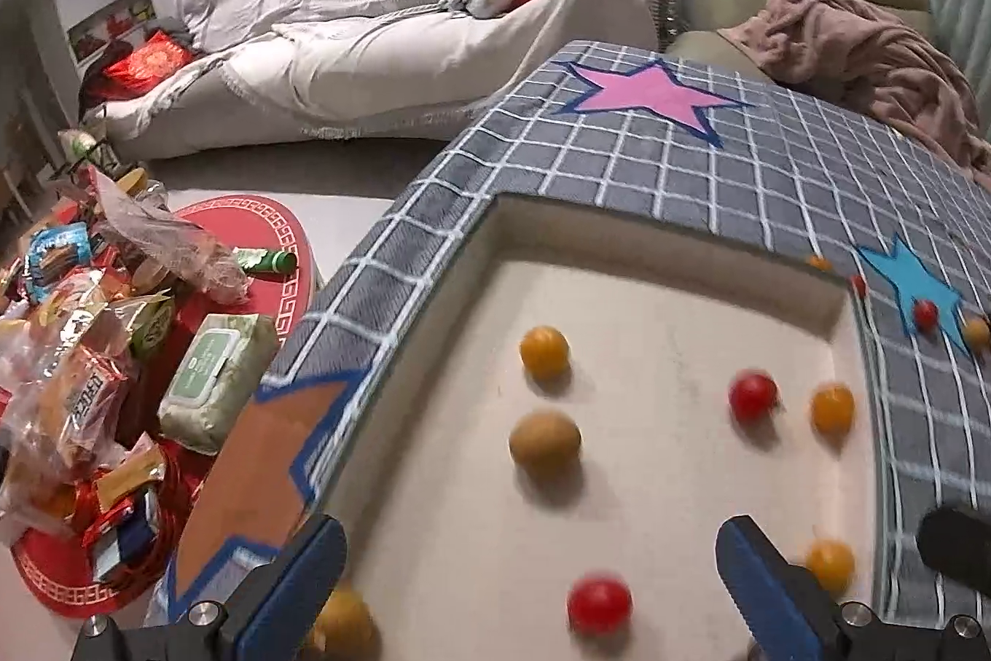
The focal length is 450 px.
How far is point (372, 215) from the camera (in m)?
1.12
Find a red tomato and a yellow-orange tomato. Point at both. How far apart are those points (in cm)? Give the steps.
Red tomato: pixel (754, 392), depth ≈ 17.6 cm
Yellow-orange tomato: pixel (544, 349), depth ≈ 19.4 cm
Gap across the image ≈ 9.1 cm
Depth gap = 19.4 - 17.6 = 1.8 cm
Straight-line distance = √(gap across the image² + depth gap²) = √(9.1² + 1.8²) = 9.3 cm
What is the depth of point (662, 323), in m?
0.22
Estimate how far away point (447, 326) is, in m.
0.21
